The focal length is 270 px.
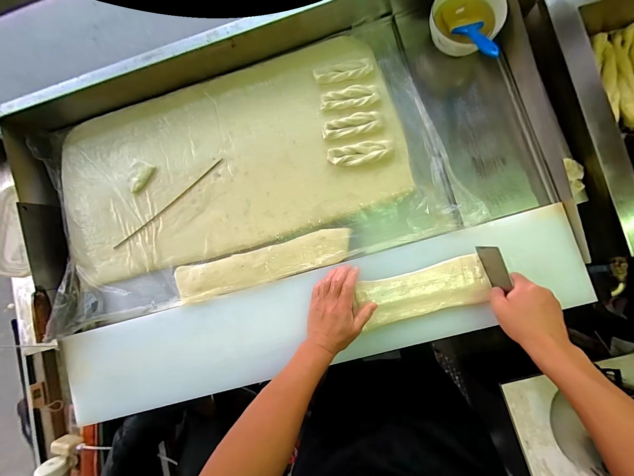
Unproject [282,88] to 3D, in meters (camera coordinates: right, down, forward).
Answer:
(-0.070, -0.306, 0.562)

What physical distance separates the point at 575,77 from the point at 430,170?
33.7 centimetres

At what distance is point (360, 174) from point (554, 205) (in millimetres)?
350

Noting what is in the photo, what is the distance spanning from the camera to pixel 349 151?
53.2cm

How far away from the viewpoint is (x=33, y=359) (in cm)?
83.0

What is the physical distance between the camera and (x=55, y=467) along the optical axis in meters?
0.720

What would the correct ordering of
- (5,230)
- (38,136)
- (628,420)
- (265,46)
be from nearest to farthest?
(628,420) → (265,46) → (38,136) → (5,230)

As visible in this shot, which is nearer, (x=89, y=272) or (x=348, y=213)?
(x=348, y=213)

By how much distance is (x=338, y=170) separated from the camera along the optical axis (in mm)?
545

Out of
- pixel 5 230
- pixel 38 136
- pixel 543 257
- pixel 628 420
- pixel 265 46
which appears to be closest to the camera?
pixel 628 420

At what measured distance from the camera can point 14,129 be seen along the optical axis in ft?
1.898

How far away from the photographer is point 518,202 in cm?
52.2

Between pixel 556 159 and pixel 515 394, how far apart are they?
759 millimetres

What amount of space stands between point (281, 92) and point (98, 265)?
0.563 metres

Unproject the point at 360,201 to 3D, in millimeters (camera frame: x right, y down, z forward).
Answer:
(86, -72, 540)

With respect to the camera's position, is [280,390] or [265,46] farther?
[265,46]

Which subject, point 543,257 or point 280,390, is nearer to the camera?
point 280,390

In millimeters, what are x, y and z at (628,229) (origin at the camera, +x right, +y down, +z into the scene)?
(577, -16, 508)

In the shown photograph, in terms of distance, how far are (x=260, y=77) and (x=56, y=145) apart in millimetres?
508

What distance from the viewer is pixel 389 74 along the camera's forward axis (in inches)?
22.01

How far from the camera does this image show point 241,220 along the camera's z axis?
563mm

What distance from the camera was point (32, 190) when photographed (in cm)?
61.3

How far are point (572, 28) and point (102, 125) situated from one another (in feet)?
3.251
